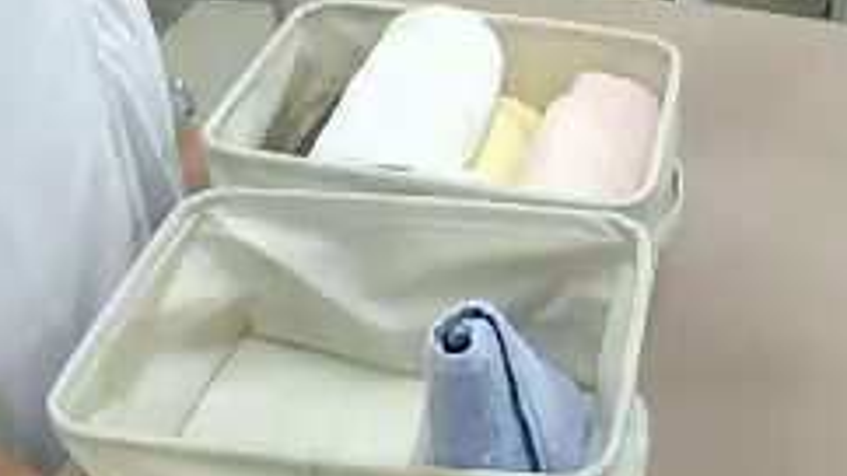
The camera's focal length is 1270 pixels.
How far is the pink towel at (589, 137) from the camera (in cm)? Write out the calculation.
Real size: about 7.7 cm
Opposite edges: (540, 125), (652, 153)
Size in the image = sqrt((652 - 540)^2 + (153 - 125)^2) = 115 px
Distance = focal length * real size / size in the image = 1270 * 7.7 / 115 = 85.0 cm
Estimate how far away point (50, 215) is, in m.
0.783
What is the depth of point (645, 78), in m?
0.863
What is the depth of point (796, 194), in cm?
92.5
